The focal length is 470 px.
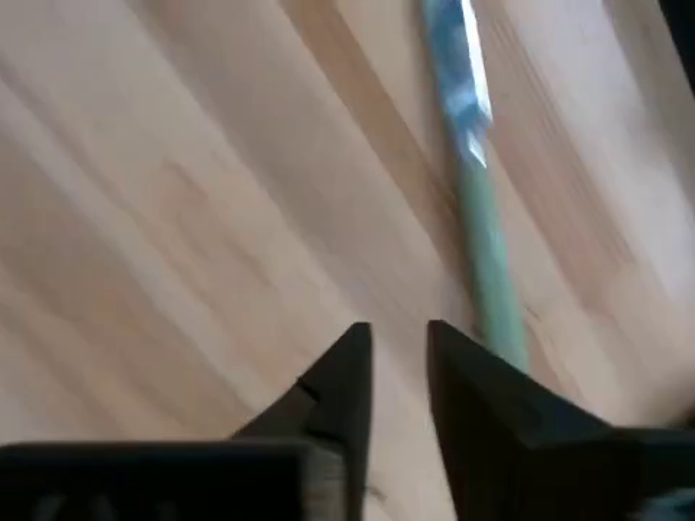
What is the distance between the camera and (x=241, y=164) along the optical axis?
7.15 inches

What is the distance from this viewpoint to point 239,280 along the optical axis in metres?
0.190

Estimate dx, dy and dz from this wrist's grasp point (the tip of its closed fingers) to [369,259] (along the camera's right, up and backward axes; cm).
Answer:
(-0.3, 1.9, -9.1)

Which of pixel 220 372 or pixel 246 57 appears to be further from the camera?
pixel 220 372

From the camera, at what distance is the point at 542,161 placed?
0.209 m

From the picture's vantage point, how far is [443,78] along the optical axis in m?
0.192

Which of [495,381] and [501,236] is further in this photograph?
[501,236]

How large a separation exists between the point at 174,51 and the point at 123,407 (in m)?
0.139

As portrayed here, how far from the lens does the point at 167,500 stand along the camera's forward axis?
36 millimetres

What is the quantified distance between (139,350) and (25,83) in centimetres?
10.3

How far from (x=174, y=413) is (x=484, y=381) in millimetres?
159

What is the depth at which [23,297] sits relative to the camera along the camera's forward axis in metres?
0.174

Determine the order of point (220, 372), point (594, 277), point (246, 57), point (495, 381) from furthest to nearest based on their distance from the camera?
point (594, 277) > point (220, 372) > point (246, 57) > point (495, 381)

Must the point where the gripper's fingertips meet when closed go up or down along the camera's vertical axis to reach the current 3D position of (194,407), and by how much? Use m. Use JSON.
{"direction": "down", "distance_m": 0.042}

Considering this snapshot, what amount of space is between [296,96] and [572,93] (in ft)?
0.403

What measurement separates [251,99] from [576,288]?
173 millimetres

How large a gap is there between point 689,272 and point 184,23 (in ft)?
0.864

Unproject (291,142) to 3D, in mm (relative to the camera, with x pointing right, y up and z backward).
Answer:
(-22, 46, -184)

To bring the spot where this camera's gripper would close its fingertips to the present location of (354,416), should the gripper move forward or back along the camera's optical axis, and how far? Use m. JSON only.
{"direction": "back", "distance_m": 0.045}

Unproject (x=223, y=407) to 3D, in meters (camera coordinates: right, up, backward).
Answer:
(-0.052, -0.062, -0.198)

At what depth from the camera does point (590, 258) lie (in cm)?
22.4

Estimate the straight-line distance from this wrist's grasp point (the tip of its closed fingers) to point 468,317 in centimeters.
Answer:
11.6

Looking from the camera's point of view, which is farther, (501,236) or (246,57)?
(501,236)

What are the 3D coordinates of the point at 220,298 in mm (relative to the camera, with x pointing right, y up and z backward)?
(-51, -15, -190)

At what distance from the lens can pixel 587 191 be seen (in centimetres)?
21.7

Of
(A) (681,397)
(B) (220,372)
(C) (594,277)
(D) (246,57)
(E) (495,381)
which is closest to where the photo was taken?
(E) (495,381)

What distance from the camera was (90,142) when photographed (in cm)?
16.9
